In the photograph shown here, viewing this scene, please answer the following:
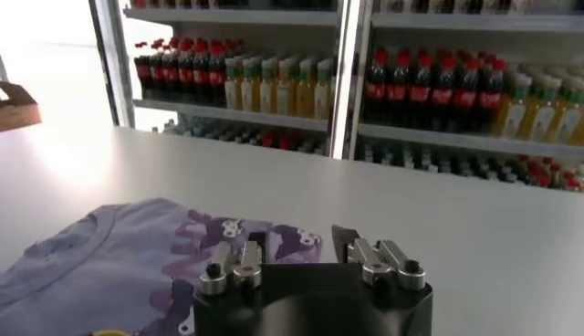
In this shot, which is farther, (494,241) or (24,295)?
(494,241)

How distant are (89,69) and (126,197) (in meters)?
2.295

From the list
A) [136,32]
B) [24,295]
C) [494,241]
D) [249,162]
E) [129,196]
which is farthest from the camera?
[136,32]

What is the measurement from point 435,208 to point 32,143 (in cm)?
76.9

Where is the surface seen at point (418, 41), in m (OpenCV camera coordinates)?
(0.500, -0.528, 1.222)

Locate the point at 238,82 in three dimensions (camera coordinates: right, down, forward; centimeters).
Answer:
(-22.1, -34.7, 117.9)

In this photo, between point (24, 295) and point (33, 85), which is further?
point (33, 85)

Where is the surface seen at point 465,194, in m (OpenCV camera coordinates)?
(0.270, 0.037, 0.476)

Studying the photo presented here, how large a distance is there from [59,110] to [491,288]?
3.059 meters

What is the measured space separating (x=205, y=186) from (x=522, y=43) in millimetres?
1312

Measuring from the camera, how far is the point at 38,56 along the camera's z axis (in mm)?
2279

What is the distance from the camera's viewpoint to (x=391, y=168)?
1.838 feet

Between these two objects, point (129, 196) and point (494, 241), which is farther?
point (129, 196)

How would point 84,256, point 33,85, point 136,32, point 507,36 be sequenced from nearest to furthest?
point 84,256
point 507,36
point 136,32
point 33,85

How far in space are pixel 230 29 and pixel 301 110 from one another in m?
0.617

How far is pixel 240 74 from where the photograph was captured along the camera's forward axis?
1.195m

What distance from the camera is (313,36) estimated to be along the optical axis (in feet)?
4.361

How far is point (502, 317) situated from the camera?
10.82 inches

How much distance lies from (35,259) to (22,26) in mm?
2831

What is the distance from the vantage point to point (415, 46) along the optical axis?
4.041ft

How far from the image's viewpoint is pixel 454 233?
38.7 cm

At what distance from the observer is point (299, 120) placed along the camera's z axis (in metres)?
1.124

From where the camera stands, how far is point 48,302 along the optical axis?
0.261 m
